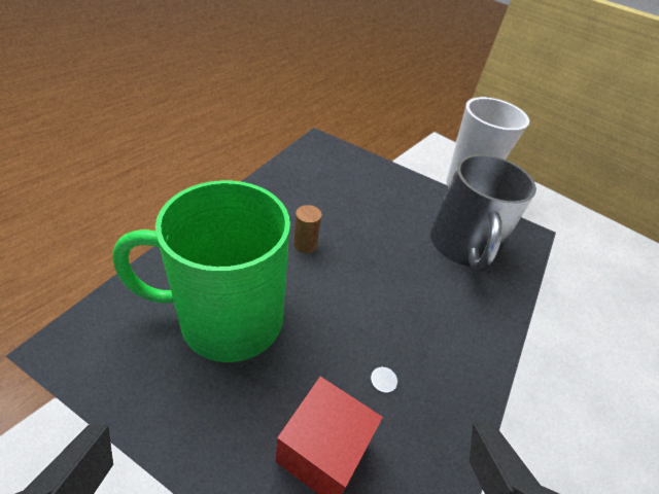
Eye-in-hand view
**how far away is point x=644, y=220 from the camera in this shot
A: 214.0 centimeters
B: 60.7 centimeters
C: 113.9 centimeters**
B

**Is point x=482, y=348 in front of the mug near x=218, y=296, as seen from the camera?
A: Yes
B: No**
B

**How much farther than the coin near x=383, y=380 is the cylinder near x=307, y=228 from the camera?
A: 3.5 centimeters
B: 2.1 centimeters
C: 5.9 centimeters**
C

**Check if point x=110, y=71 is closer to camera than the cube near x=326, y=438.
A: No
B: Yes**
A

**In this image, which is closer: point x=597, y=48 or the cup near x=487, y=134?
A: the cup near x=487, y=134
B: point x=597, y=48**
A

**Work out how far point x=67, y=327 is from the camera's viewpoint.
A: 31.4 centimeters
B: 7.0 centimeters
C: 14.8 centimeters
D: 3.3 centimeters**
A

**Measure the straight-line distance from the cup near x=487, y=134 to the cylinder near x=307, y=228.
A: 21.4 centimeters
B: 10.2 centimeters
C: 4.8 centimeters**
A

